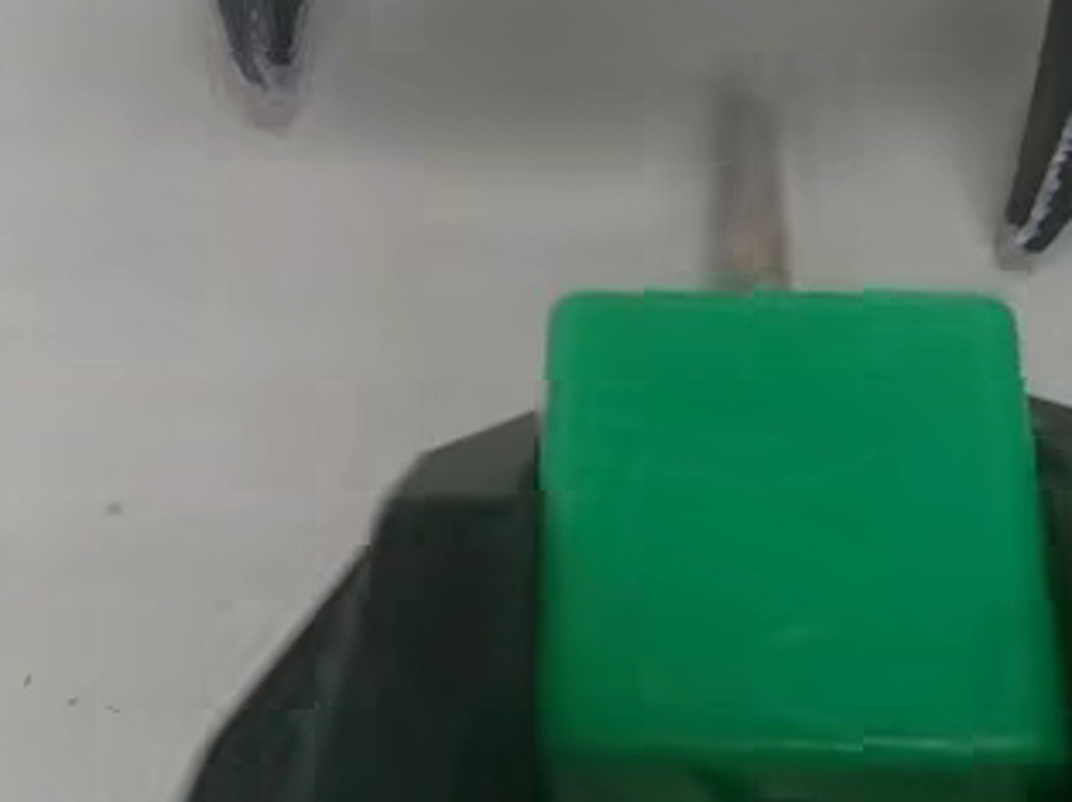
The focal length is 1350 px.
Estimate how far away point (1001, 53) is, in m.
0.135
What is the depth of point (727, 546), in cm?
7.4
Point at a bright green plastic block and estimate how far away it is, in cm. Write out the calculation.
Pixel: (799, 618)
Opposite edges: (544, 586), (1041, 580)
Span in the image = √((1041 − 544)² + (586 − 580)²) = 497 px
Real span ≈ 2.7 cm
Depth = focal length × real span / span in the image = 1350 × 2.7 / 497 = 7.3 cm
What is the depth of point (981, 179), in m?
0.125
